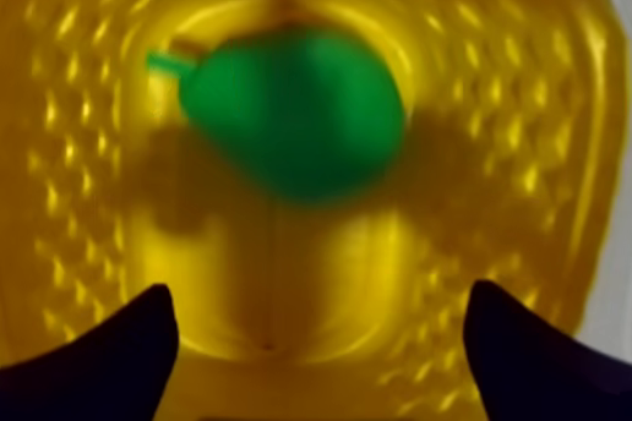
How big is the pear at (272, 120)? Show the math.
Physical size ~ 8.4 cm
Endpoints: (202, 134), (400, 96)
Apparent size = sqrt((400 - 202)**2 + (134 - 96)**2) = 202 px
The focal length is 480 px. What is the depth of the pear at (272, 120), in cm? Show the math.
Depth = focal length * physical size / apparent size = 480 * 8.4 / 202 = 20.0 cm
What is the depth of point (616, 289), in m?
0.257
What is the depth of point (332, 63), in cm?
19.0
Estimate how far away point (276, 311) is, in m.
0.221
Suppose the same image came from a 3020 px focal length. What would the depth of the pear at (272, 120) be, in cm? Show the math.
Depth = focal length * physical size / apparent size = 3020 * 8.4 / 202 = 125.6 cm
